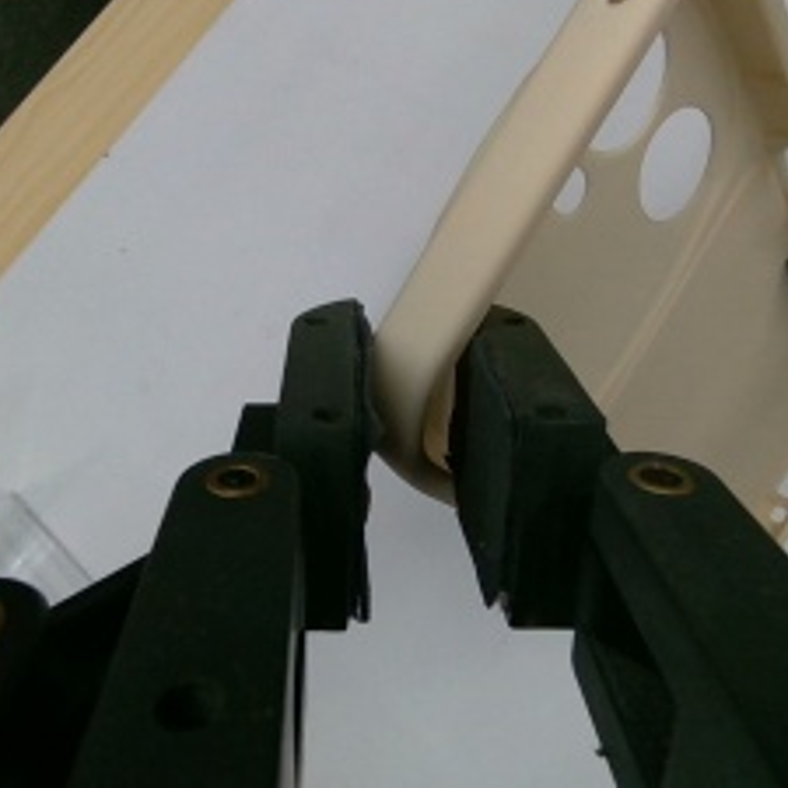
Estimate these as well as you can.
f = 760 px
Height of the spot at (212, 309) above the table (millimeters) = 0
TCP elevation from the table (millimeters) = 193
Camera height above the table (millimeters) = 299
